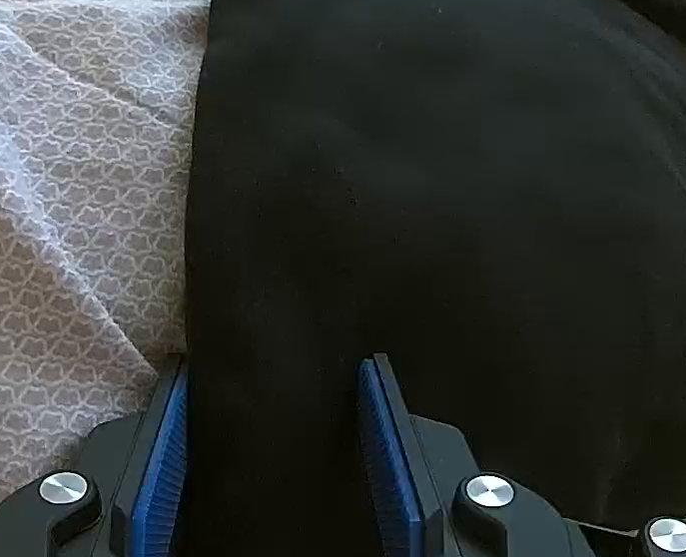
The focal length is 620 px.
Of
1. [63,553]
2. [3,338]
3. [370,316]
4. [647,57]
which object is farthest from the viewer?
[647,57]

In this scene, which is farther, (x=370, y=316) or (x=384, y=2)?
(x=384, y=2)

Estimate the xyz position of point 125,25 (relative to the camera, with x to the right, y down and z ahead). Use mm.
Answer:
(-49, -58, 126)

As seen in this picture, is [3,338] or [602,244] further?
[602,244]

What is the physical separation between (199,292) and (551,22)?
16.7 cm

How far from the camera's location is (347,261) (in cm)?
12.0

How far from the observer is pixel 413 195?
13.1cm

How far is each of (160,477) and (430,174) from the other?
87mm

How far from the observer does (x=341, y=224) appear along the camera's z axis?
12.1 centimetres

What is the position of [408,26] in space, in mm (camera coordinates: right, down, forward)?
(19, -67, 155)

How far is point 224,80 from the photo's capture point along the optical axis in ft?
0.397

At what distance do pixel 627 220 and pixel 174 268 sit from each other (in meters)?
0.128

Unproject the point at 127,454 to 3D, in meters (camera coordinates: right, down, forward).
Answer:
(-0.032, 0.027, 0.086)

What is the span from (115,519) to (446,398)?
0.075 meters

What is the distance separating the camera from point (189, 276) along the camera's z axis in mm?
110

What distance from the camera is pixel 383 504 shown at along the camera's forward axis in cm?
8.9

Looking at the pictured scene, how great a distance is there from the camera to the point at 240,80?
122 mm

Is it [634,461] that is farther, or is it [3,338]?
[634,461]

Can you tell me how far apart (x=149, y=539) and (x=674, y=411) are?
0.515 ft

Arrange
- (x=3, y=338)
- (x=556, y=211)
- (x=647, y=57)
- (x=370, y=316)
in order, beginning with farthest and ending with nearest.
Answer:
1. (x=647, y=57)
2. (x=556, y=211)
3. (x=370, y=316)
4. (x=3, y=338)

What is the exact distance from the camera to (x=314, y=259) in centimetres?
11.8

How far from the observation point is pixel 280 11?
13.3 cm
